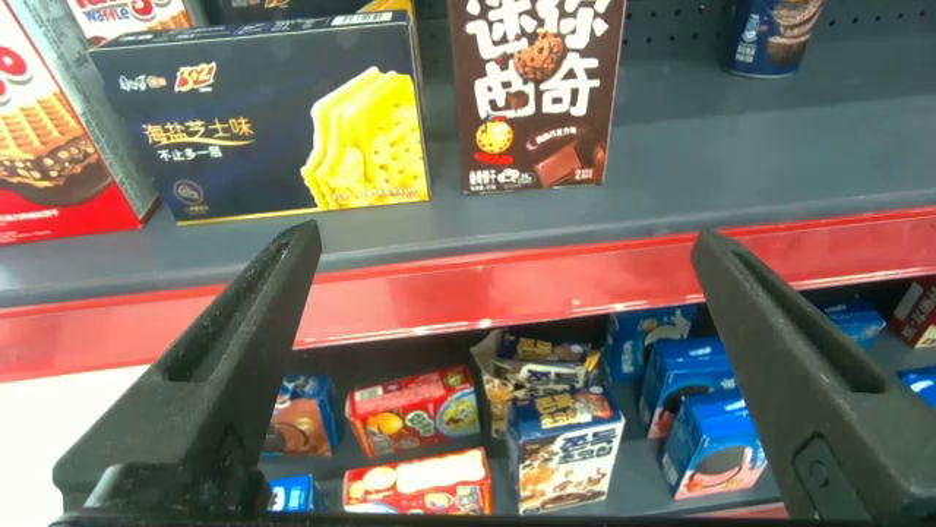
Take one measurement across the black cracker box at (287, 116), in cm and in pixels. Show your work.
Physical size ≈ 15.8 cm
Endpoints: (127, 132), (417, 104)
Size in the image = √((417 - 127)² + (132 - 104)²) = 291 px
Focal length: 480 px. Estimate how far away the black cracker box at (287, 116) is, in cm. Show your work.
Distance = focal length × physical size / size in the image = 480 × 15.8 / 291 = 26.1 cm
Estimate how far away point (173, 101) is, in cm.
25.3
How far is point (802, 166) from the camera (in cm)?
32.1
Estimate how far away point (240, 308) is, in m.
0.096
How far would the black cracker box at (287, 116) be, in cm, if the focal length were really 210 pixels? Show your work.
Distance = focal length × physical size / size in the image = 210 × 15.8 / 291 = 11.4 cm
